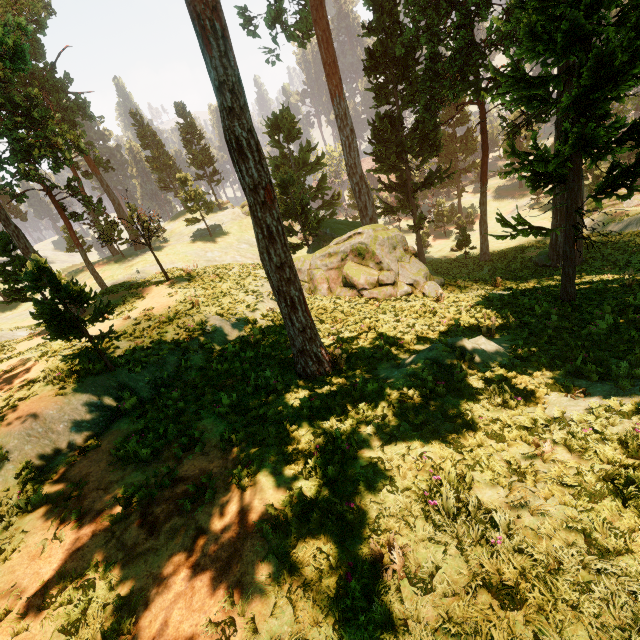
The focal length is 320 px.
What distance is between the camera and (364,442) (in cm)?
587

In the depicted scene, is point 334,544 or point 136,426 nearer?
point 334,544

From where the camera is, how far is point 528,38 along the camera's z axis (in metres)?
8.70

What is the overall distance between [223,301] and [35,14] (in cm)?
4219

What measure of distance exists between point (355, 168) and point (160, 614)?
1114 inches

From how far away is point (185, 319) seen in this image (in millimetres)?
13258

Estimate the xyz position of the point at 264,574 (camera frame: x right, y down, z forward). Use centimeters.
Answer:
(-72, 329, 414)

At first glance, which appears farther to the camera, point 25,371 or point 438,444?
point 25,371

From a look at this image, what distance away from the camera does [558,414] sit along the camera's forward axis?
226 inches

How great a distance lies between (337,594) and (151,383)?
842cm

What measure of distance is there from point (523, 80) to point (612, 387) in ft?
30.8

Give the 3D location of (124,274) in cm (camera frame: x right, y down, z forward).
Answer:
(-2293, -534, 3753)

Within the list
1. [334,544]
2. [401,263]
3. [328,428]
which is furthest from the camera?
[401,263]

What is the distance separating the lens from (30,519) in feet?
20.6

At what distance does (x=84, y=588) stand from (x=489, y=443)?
22.3 feet

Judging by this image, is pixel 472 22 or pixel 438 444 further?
pixel 472 22

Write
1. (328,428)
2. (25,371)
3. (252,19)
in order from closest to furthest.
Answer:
(328,428) < (25,371) < (252,19)

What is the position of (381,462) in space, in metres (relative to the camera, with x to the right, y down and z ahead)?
(1.05, 2.43, 5.45)

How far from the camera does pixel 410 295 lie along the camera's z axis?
16.9m

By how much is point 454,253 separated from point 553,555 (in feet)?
131

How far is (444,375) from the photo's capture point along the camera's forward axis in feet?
25.4

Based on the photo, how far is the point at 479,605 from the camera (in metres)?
3.26

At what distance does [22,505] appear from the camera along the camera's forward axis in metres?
6.32
